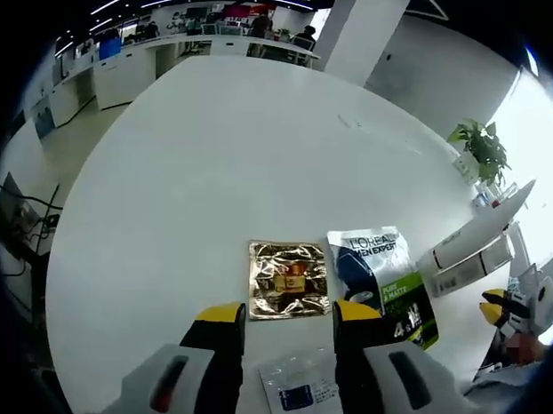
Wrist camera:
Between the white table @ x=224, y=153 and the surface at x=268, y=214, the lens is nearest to the surface at x=268, y=214.
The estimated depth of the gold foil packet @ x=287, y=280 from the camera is 5.4 in.
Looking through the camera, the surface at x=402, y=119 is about 24.9 in away.
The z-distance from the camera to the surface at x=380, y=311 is 5.1 in.
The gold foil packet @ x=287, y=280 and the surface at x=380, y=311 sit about 3.6 in from each other.
